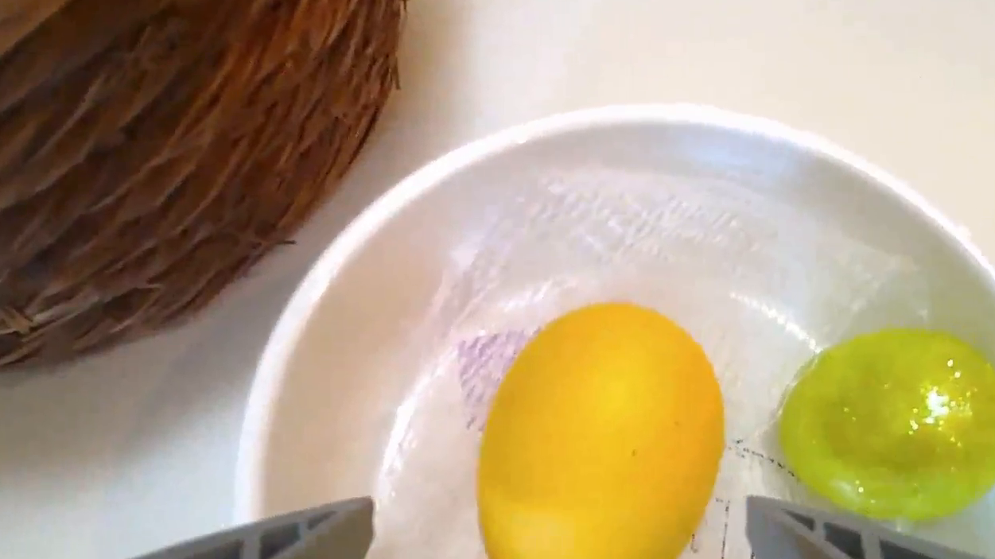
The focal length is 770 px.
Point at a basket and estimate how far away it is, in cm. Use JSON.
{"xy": [75, 63], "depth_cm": 10.5}
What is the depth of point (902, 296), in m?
0.148
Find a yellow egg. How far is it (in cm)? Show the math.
Position in the image: (606, 413)
Endpoints: (484, 437), (712, 491)
Size in pixels = √((712 - 484)² + (491 - 437)²) = 234 px
Actual size ≈ 3.9 cm
Depth = focal length · actual size / size in pixels = 770 · 3.9 / 234 = 12.8 cm
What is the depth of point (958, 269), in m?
0.138
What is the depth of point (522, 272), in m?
0.169
